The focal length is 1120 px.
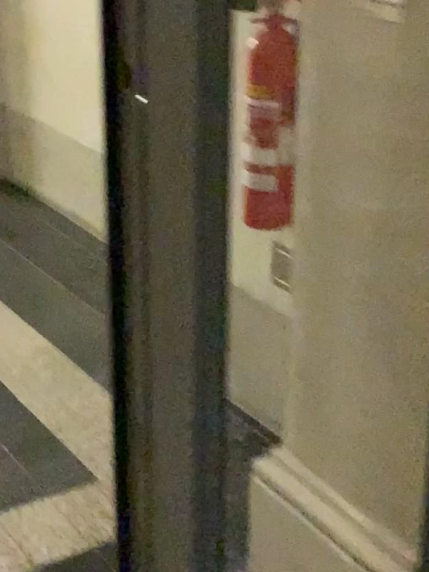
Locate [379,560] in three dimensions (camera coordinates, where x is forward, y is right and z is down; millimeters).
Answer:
(1749, 253, 423)

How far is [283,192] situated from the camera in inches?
89.5

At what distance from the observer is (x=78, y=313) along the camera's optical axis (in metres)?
3.22

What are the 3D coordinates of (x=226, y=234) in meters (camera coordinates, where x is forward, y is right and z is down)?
(0.96, 0.01, -0.04)

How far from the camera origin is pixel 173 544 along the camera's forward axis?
1174 mm

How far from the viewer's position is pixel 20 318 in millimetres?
3167

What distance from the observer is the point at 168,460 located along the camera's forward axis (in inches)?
45.4

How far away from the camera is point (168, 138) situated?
1017mm

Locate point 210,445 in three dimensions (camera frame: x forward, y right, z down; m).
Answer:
(1.05, 0.00, 0.15)

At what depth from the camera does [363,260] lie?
5.51ft

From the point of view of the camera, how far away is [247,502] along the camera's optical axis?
1984 millimetres

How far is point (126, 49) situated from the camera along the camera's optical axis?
1.10 meters
